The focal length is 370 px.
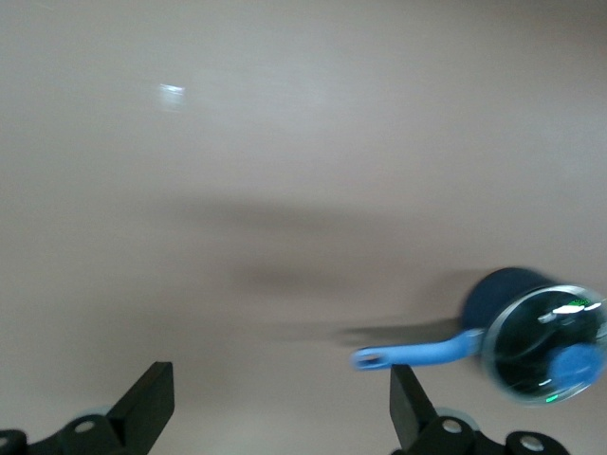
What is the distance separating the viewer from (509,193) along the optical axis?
19.98 inches

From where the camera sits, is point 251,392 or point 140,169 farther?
point 251,392

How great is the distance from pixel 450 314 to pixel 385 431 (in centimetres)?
21.7

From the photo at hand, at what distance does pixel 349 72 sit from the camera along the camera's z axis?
0.45 m

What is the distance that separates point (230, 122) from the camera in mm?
456

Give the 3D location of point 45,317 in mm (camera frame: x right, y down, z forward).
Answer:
(-354, 116, 494)

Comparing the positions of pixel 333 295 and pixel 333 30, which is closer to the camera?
pixel 333 30

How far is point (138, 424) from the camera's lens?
0.12 metres

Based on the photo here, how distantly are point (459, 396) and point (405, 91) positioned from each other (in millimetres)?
467

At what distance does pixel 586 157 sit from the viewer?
505 mm

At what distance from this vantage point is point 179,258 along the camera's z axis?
1.607 feet

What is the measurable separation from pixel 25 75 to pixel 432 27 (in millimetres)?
490

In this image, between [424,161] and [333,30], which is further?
[424,161]

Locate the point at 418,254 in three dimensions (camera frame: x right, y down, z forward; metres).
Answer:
(0.158, 0.032, 0.517)

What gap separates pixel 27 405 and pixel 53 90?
436 mm

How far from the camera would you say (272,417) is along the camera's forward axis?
1.831ft

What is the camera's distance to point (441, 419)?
0.11 m
